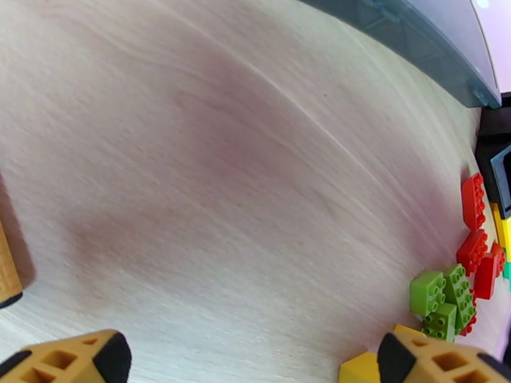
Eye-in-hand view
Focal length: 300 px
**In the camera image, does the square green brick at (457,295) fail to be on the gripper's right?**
No

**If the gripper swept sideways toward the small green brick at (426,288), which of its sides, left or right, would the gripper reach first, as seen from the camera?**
Left

